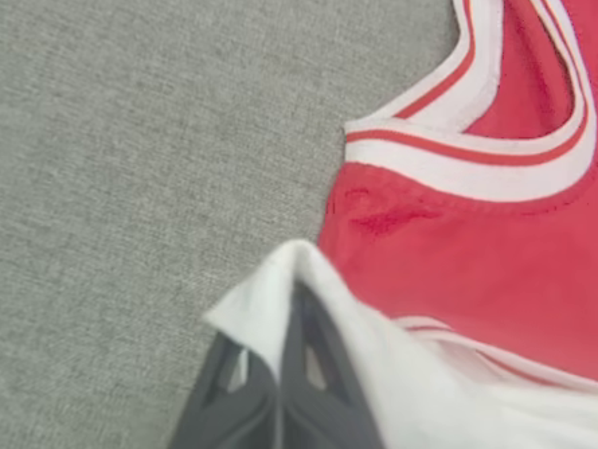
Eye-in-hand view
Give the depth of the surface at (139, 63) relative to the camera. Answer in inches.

About 7.9 in.

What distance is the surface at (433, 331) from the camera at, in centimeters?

The surface at (433, 331) sits about 18.1 cm away.

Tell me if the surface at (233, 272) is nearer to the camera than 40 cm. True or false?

True.

